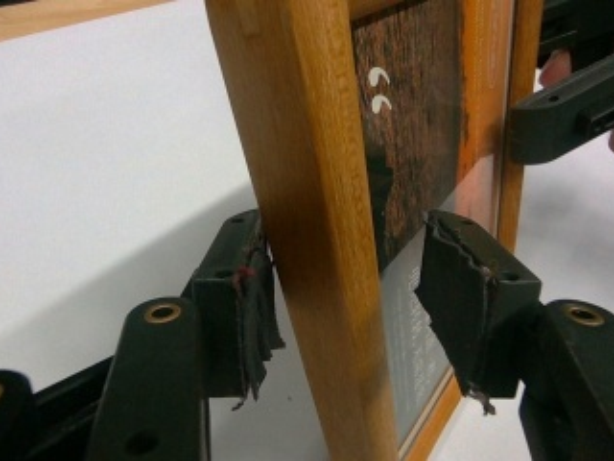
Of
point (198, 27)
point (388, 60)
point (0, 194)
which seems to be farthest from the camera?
point (198, 27)

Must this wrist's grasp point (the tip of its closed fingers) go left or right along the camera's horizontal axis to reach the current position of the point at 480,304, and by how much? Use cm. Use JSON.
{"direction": "right", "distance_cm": 2.0}

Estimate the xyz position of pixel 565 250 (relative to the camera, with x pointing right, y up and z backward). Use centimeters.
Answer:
(16.6, -1.3, -26.6)

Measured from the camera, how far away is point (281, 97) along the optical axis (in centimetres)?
6.4

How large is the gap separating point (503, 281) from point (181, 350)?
2.06 inches

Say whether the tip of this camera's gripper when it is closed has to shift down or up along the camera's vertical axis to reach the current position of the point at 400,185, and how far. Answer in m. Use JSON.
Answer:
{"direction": "up", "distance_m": 0.018}

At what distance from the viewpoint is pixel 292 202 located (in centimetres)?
7.5

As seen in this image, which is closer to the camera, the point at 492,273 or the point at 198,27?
the point at 492,273

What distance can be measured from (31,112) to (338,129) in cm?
26.6

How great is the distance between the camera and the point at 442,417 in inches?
6.45

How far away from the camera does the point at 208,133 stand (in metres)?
0.273

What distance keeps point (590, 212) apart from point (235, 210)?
252mm

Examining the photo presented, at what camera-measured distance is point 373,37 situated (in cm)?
7.8

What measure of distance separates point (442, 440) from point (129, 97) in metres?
0.276

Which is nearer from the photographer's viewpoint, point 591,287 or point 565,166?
point 591,287

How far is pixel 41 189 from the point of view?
22.0 centimetres

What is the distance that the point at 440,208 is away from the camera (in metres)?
0.112

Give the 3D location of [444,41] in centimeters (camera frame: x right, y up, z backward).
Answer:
(3.2, 4.4, -9.6)

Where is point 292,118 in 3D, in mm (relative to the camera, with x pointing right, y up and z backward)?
(-2, 17, -65)

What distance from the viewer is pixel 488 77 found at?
116 mm

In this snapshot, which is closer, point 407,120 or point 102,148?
point 407,120

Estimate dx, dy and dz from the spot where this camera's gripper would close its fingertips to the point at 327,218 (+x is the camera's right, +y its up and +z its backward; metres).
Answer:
(-0.007, 0.010, 0.043)

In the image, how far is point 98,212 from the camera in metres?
0.217

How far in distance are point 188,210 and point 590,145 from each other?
34.3cm

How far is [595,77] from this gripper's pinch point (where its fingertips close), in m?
0.092

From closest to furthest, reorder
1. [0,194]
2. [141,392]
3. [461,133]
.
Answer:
[141,392]
[461,133]
[0,194]

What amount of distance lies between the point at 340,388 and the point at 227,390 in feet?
0.096
